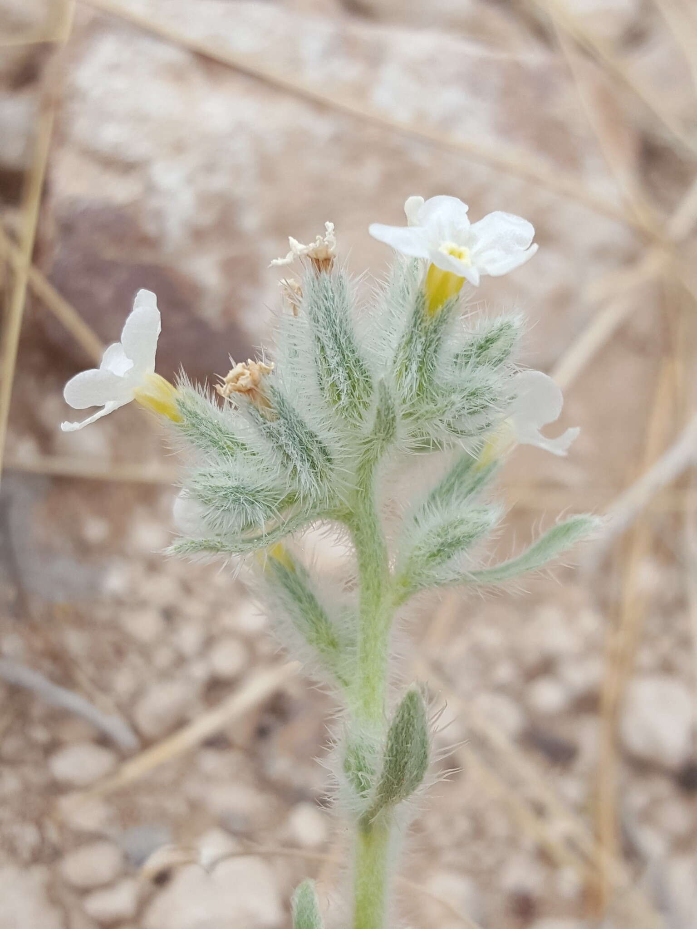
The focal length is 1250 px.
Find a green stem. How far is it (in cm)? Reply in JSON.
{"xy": [371, 618], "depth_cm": 6.6}
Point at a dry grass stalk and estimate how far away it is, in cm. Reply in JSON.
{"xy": [625, 648], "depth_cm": 10.6}
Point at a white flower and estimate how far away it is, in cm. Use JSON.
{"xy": [460, 239], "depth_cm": 6.2}
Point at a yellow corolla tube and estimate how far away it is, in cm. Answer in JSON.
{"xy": [444, 279], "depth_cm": 6.2}
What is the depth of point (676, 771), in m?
0.099
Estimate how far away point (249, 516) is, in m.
0.062
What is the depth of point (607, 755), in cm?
10.0
